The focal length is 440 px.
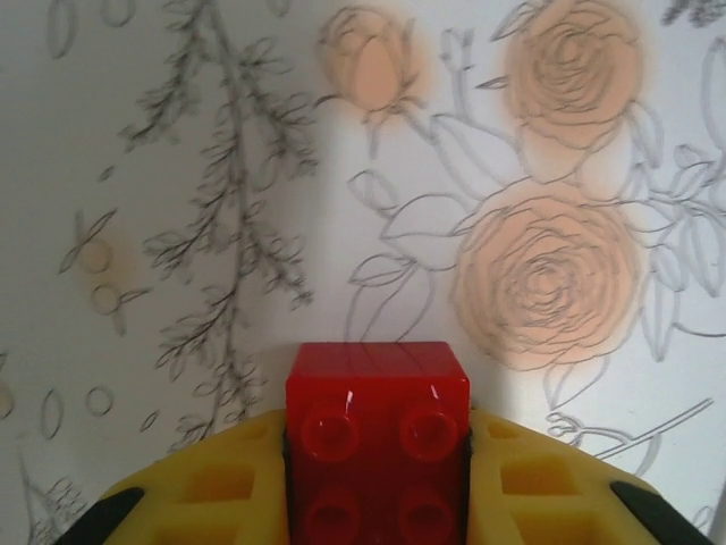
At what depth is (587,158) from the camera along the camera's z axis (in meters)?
0.087

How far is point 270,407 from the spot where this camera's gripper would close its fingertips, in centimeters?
2.3

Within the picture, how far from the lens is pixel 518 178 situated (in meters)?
0.088

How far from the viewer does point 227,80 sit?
8.4 centimetres

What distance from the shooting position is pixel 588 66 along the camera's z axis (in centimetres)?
8.4

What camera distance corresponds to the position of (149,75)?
84 mm

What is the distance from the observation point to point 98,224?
89 mm

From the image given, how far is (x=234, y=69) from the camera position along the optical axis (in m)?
0.084

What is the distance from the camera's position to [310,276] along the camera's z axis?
9.1cm

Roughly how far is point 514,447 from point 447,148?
0.056 meters

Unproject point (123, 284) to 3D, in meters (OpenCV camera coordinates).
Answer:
(-0.050, 0.002, 0.091)

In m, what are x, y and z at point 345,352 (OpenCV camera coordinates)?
(-0.004, 0.015, 0.087)

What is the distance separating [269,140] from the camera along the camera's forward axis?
0.086 meters

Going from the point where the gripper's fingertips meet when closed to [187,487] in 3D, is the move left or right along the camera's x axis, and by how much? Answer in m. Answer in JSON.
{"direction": "left", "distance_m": 0.030}

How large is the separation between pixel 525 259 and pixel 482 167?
2.1 centimetres

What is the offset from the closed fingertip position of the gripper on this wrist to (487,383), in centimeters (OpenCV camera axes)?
(2.4, -1.1, 0.1)

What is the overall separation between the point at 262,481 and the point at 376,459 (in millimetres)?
20

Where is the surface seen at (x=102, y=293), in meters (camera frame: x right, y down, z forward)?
(-0.055, 0.004, 0.091)

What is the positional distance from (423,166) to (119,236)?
6.3 cm

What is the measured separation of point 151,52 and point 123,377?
2.61 inches
